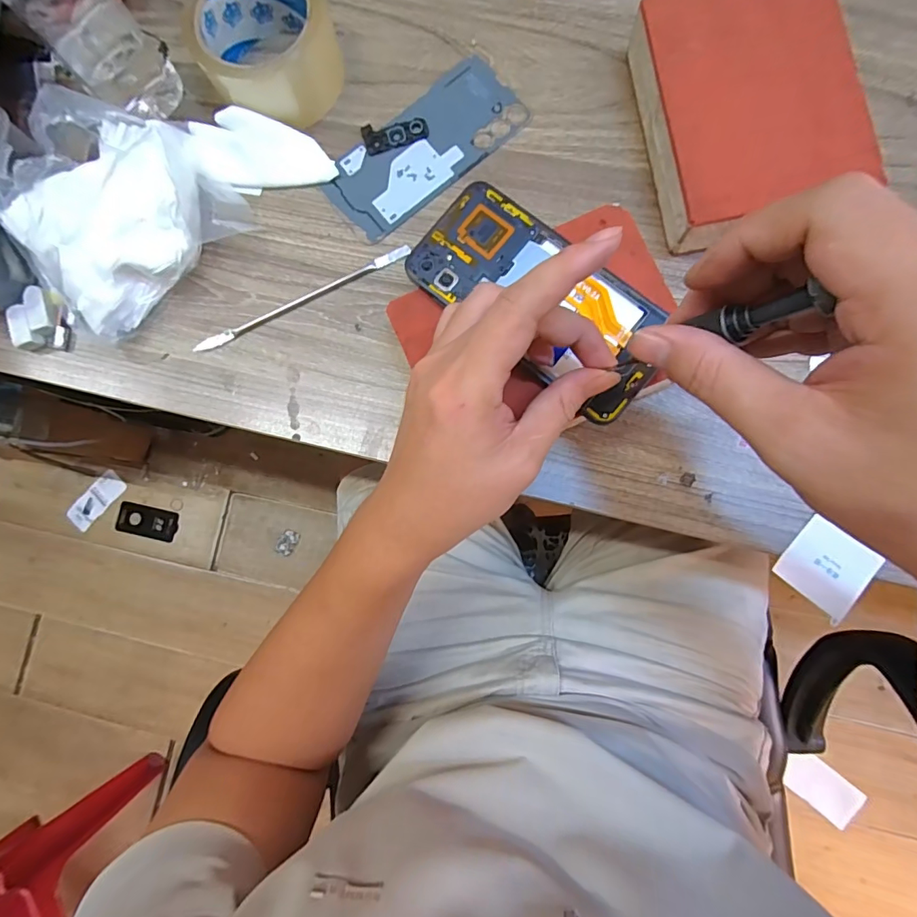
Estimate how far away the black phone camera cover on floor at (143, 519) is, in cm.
111.5
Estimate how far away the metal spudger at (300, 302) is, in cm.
33.9
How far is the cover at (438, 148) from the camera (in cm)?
34.5
